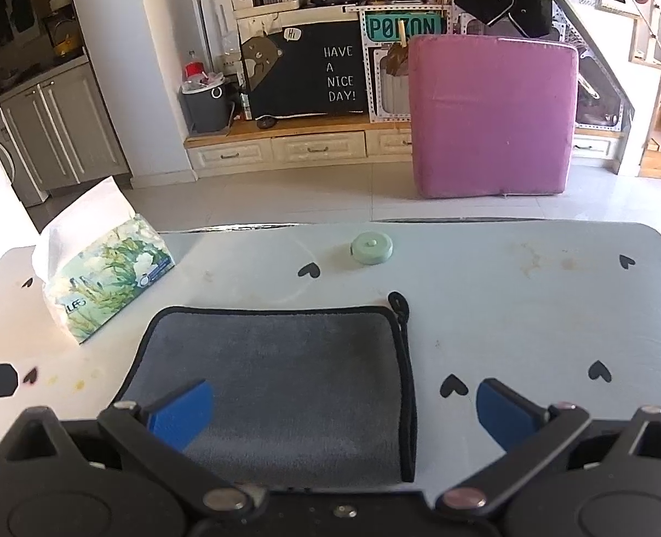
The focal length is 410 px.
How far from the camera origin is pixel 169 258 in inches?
20.62

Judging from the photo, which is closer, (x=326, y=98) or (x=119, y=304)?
(x=119, y=304)

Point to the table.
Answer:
(586, 318)

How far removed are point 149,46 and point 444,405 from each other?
2080 mm

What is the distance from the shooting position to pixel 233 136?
202.7cm

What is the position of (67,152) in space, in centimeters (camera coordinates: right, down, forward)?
(-170.0, -75.9, 215.8)

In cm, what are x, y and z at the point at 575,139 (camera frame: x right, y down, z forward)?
(128.8, -69.7, 180.4)

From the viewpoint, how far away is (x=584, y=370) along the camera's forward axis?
34.3 centimetres

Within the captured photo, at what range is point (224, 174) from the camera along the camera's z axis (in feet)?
7.182

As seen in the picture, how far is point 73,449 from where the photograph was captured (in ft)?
0.203

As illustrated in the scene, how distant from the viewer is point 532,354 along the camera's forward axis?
370 mm

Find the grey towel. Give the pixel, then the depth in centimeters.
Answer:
[285,383], 37.4 centimeters

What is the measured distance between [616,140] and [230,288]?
7.303 ft

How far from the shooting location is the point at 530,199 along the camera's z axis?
173.3cm

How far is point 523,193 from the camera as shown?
1.737 m

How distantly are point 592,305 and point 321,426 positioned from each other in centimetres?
32.9

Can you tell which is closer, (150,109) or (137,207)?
(150,109)

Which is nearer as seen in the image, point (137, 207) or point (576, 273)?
point (576, 273)

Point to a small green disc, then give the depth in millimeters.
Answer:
[372,249], 494 millimeters

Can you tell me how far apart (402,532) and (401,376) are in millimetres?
318
